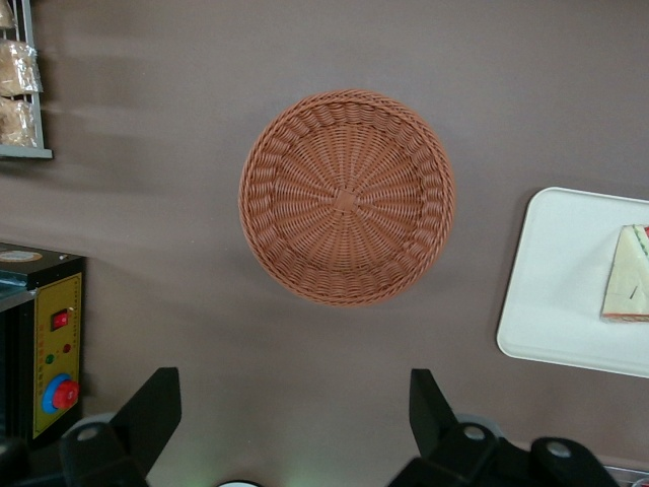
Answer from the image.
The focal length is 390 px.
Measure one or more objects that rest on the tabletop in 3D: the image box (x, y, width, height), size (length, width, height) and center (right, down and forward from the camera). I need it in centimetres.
brown wicker basket: [239, 90, 215, 216], [28.1, 28.1, 5.7], [2.9, -5.9, 55.7] cm

